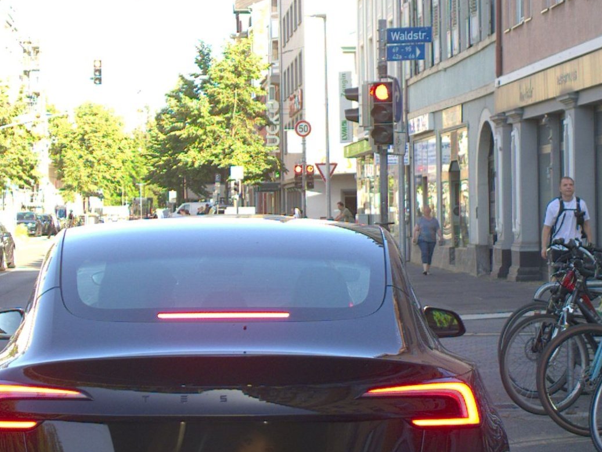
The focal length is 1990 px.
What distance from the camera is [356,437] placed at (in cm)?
581

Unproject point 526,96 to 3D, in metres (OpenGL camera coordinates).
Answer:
(4.34, 2.47, -38.45)

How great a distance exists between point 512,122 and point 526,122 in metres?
1.49

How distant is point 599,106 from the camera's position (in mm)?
32454

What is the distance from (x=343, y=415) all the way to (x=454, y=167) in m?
43.9

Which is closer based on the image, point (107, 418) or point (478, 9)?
point (107, 418)

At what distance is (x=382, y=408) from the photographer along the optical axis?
18.7 feet

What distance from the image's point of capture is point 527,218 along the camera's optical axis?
3924cm

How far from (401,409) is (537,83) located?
1258 inches

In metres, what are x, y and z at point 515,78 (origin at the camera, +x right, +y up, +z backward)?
(4.25, 2.91, -39.59)

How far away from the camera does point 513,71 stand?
1600 inches

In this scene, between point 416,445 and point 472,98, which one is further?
point 472,98

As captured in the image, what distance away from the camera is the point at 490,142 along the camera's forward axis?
43.8 metres

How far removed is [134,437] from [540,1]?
33.1 m

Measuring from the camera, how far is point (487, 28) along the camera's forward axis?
143 ft

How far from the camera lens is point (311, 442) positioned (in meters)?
5.71

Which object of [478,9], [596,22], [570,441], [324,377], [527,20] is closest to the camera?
[324,377]

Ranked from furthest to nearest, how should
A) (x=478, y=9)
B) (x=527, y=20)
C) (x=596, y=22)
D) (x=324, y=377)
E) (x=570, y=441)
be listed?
(x=478, y=9), (x=527, y=20), (x=596, y=22), (x=570, y=441), (x=324, y=377)

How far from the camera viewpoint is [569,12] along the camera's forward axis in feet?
113

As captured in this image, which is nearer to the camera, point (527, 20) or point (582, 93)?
point (582, 93)

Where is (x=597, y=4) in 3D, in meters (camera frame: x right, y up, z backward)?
(4.77, 3.54, -32.29)

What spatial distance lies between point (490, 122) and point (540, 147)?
6124 mm

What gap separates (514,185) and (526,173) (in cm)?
40
